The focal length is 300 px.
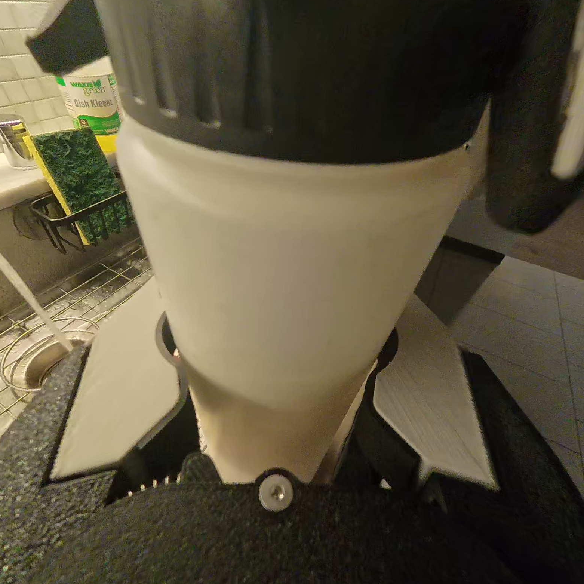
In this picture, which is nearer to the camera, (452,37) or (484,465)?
(452,37)

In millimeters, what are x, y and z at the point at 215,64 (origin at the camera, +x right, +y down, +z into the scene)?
(-10, -28, 38)

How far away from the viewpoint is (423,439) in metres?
0.065

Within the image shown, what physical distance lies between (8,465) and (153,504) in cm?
3.3

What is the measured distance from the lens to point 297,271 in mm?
51

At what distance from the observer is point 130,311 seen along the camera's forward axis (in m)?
0.100

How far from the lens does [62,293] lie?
47.4 centimetres

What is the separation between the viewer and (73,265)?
0.496 meters

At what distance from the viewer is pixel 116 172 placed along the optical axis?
0.494 metres

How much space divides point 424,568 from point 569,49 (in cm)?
6.6

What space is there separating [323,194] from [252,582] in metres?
0.056

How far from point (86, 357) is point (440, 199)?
0.093 metres

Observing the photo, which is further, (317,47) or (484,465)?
(484,465)

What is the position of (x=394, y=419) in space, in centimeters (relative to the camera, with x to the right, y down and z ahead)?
(2.3, 2.9, 6.9)

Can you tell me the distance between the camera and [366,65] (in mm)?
37

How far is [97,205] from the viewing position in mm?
427

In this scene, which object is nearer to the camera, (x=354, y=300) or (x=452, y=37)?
(x=452, y=37)

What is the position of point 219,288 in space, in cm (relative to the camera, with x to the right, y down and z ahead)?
(-1.4, -0.1, 5.7)

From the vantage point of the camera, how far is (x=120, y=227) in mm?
489
